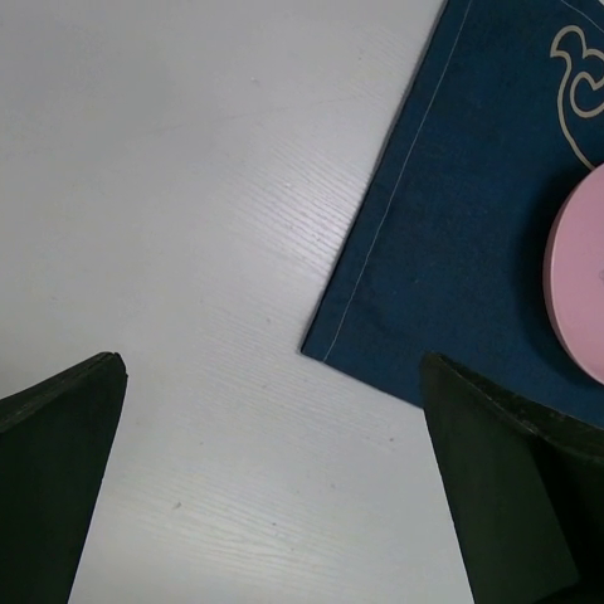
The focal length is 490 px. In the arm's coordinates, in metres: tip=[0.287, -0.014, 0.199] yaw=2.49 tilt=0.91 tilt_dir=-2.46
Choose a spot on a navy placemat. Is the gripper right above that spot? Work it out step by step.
Navy placemat: pixel (531, 91)
Going straight down, the gripper lands at: (200, 329)
Offset right in the image ≈ 0.265 m
Offset up in the image ≈ 0.187 m
Image right, in the arm's axes = (cos(yaw), sin(yaw)) = (cos(2.49), sin(2.49)) = (-0.795, 0.606)
Image up, in the arm's axes = (-sin(yaw), cos(yaw)) = (-0.606, -0.795)
Move = offset right * image right + offset up * image up = 0.265 * (-0.795, 0.606) + 0.187 * (-0.606, -0.795) = (-0.324, 0.012) m
Goal = tip + move = (0.287, -0.014) + (-0.324, 0.012) = (-0.037, -0.002) m
Length of the move = sqrt((-0.324)^2 + 0.012^2) = 0.324 m
Lined up (within 0.02 m)? 0.324 >= 0.02, so no
